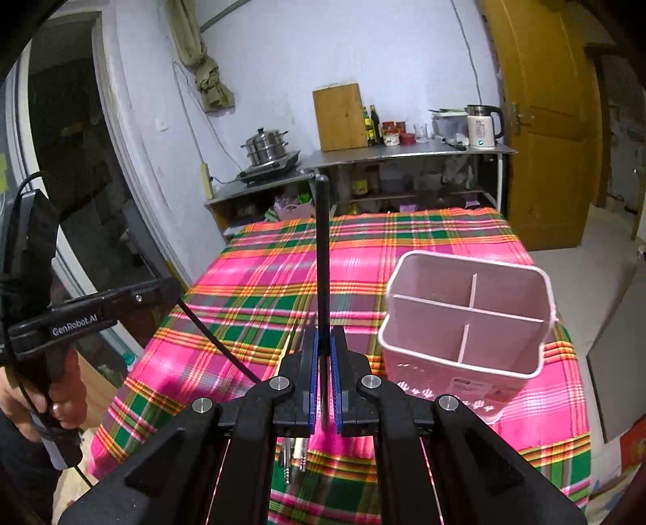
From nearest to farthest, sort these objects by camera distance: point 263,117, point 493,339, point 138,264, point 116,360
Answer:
point 493,339 → point 116,360 → point 263,117 → point 138,264

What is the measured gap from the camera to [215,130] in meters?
1.52

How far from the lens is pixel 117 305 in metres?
0.12

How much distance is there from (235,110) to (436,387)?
1922 millimetres

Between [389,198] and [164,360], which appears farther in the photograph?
[389,198]

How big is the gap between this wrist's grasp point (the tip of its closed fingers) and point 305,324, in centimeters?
26.0

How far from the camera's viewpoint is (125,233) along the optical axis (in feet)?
6.86

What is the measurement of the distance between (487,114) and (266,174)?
1228mm

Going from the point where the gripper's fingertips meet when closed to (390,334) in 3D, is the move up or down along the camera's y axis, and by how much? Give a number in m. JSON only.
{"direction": "down", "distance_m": 0.023}

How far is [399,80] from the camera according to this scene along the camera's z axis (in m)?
1.15

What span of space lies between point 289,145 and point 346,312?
60.84 inches

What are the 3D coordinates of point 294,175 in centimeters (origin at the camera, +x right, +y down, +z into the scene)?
(-14.3, -51.6, 126.5)

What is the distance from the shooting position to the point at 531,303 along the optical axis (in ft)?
0.57

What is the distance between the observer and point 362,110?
1285mm

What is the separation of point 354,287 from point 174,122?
146.4 cm

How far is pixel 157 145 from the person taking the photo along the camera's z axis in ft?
3.35

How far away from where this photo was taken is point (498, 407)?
16.7 cm

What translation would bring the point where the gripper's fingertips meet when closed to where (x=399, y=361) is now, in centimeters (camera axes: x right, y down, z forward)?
(6.6, 4.0, 6.6)

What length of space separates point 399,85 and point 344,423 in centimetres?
170.5

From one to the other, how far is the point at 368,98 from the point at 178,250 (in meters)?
1.49

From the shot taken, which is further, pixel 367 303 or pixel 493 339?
pixel 367 303

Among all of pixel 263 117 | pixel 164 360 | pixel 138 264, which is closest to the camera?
pixel 164 360

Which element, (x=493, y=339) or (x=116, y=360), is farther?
(x=116, y=360)

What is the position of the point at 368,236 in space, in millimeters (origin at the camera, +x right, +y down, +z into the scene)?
(106, -76, 543)

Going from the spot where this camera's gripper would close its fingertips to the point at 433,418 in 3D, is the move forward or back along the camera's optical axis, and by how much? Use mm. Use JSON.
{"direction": "back", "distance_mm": 67}

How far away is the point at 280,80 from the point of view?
1290 millimetres

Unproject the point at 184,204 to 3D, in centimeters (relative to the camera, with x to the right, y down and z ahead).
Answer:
(-79.8, -38.8, 127.0)
